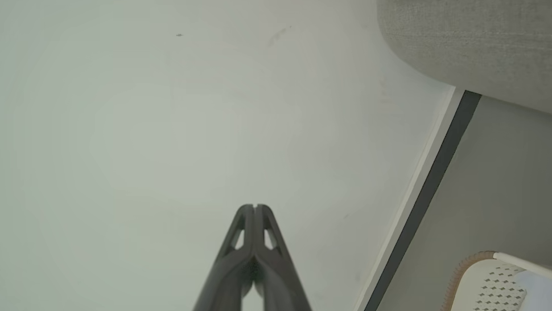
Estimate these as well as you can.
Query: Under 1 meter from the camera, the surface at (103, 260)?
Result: Yes.
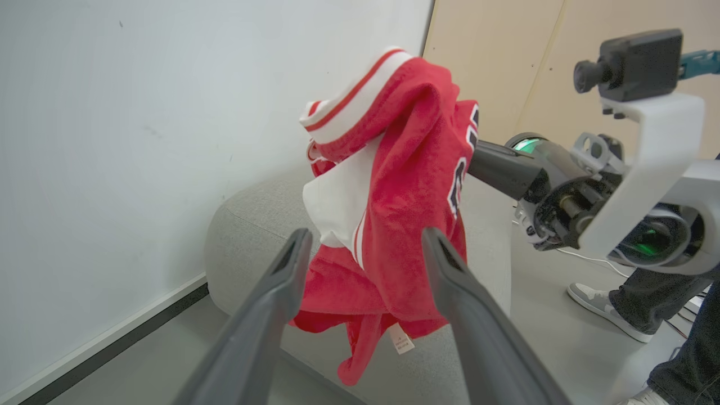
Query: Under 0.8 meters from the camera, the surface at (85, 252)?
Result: Yes.
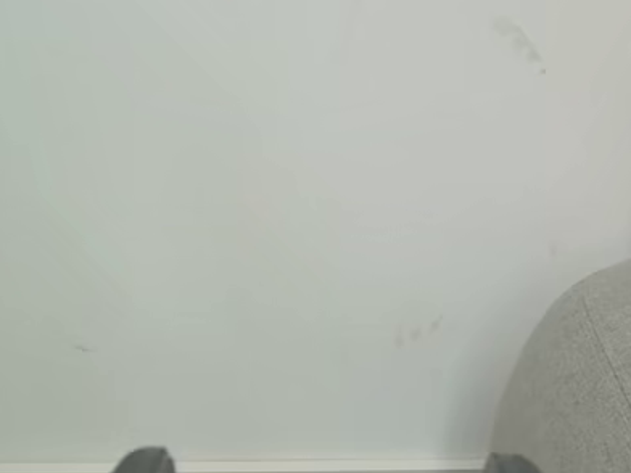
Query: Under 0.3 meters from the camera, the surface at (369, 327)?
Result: No.
